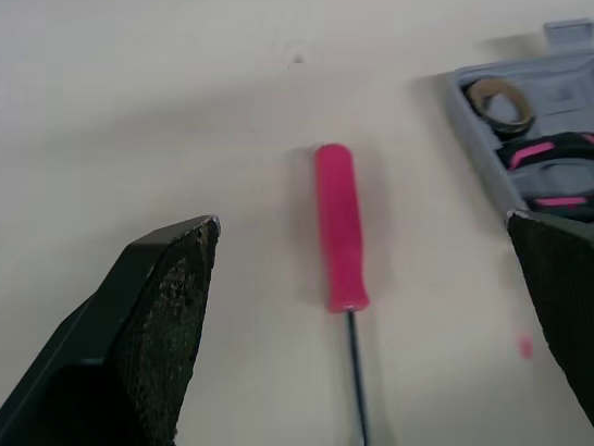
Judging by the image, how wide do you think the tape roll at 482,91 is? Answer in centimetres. I'd say 4.2 centimetres.
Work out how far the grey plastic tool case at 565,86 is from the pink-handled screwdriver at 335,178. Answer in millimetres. Estimated: 167 millimetres.
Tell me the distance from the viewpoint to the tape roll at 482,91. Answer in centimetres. The tape roll at 482,91 sits about 25.2 centimetres away.
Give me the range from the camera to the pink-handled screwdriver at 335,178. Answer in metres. Close to 0.214 metres.
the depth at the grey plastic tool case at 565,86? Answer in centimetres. It's roughly 26.9 centimetres from the lens.
